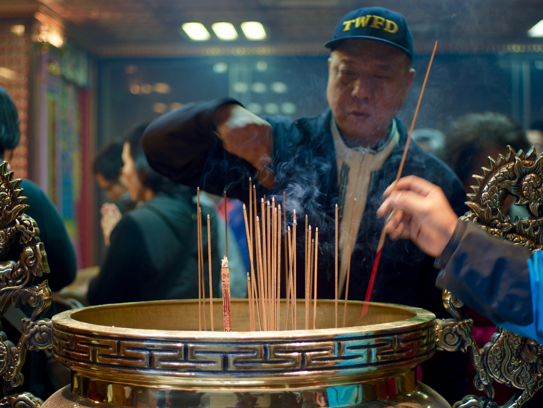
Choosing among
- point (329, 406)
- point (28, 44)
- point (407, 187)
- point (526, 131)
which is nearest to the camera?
point (329, 406)

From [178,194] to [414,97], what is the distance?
959mm

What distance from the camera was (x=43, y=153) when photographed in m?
3.76

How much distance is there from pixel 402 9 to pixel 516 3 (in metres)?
0.37

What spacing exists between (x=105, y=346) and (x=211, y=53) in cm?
197

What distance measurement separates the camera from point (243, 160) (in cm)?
124

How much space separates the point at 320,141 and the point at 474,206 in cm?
45

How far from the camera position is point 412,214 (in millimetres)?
829

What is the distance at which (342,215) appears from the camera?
3.94ft

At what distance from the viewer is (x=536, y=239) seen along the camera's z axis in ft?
2.91

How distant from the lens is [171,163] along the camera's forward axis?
126cm

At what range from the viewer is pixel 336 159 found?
1213 millimetres

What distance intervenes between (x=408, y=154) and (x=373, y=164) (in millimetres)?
104

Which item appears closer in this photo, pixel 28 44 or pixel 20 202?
pixel 20 202

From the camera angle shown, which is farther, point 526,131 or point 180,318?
point 526,131

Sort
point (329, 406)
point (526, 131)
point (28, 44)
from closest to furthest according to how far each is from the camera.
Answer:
1. point (329, 406)
2. point (526, 131)
3. point (28, 44)

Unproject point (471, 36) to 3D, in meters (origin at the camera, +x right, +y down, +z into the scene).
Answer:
(0.58, -0.48, 1.42)

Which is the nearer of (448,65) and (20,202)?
(20,202)

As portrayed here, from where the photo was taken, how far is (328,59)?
1295mm

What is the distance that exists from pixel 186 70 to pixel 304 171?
5.61 feet

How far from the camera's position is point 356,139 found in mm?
1224

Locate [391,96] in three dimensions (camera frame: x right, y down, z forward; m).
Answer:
(0.30, -0.27, 1.21)

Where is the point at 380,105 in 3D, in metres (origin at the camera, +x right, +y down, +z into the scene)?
(0.27, -0.24, 1.20)
